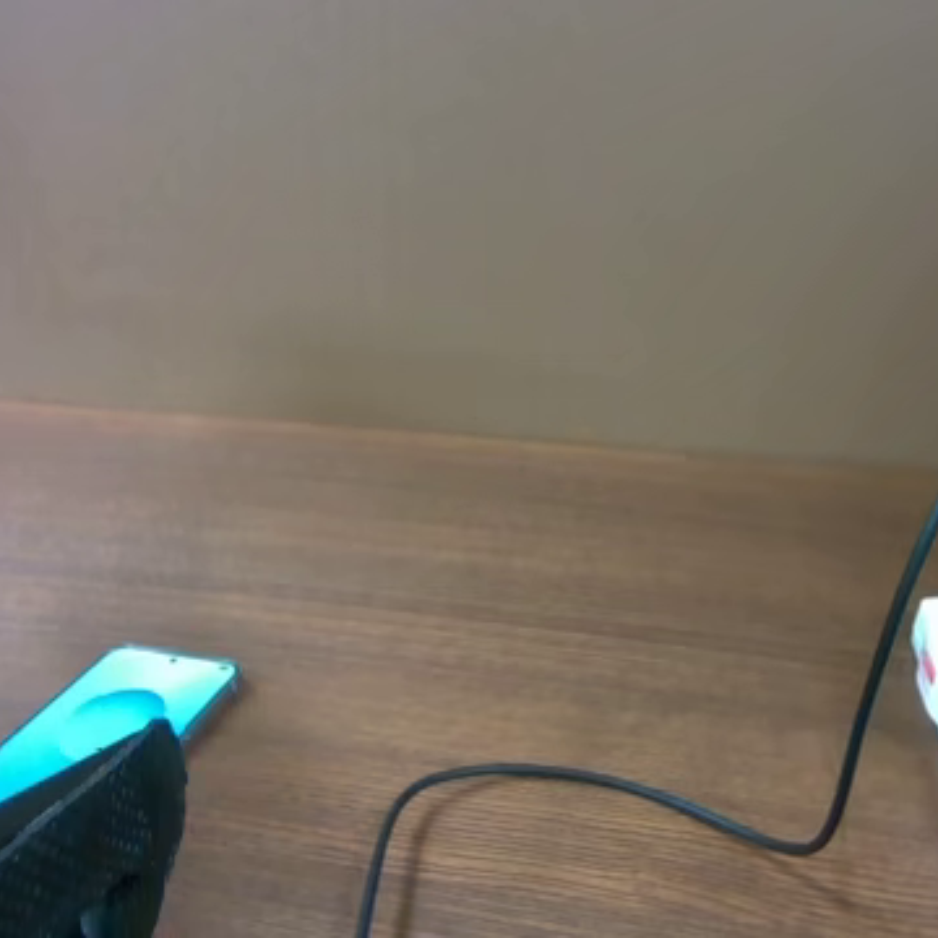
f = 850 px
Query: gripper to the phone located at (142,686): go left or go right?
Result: left
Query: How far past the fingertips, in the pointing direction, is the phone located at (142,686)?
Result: approx. 22.4 centimetres
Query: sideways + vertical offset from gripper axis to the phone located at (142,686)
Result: left: 20.1 centimetres, down: 17.1 centimetres
